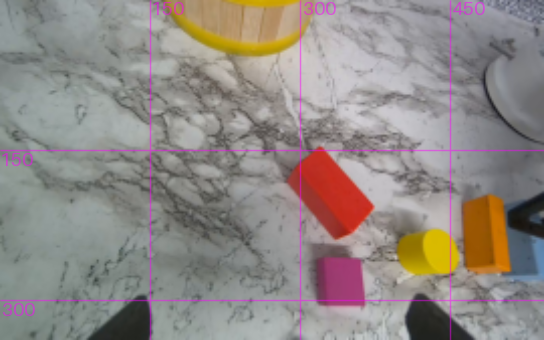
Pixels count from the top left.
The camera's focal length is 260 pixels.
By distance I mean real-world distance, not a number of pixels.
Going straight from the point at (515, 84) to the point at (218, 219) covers 34.8 cm.
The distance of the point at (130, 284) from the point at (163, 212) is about 4.6 cm.
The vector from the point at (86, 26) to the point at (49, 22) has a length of 2.8 cm.
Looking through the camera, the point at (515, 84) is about 28.5 cm away.
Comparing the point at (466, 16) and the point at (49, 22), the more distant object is the point at (466, 16).
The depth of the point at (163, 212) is 19.3 cm.
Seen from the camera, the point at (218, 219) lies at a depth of 19.9 cm.
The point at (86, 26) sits 23.6 cm from the camera.
